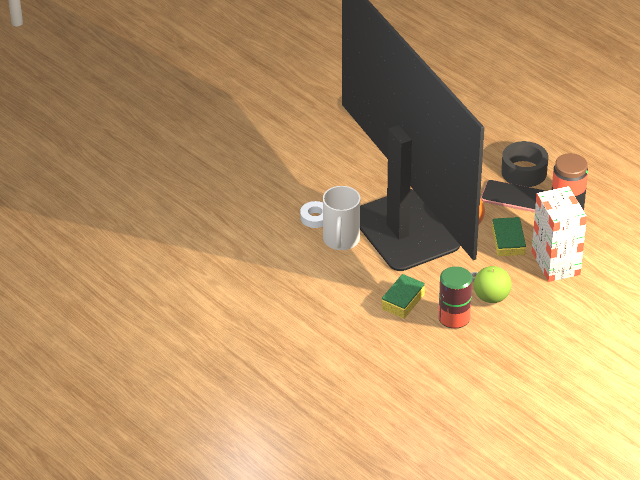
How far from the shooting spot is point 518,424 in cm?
399.1

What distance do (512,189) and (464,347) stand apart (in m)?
0.493

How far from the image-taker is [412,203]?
4454 millimetres

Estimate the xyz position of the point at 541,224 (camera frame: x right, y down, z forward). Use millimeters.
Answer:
(463, -32, 4248)

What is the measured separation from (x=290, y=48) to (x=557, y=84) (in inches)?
25.37

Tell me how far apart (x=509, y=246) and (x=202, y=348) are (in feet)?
2.288

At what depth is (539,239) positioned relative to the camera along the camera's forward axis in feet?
14.048

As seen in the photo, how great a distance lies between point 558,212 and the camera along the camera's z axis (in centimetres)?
419.2

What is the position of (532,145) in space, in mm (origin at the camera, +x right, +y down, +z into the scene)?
(474, -211, 4535)

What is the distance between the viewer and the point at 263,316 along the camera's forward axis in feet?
13.832

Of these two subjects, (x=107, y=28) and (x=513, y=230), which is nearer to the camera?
(x=513, y=230)

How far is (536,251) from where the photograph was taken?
4318mm

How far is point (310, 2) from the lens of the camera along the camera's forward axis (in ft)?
16.450

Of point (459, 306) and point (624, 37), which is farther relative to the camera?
point (624, 37)

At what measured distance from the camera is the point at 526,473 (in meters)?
3.899

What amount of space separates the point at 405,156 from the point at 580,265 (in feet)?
1.441
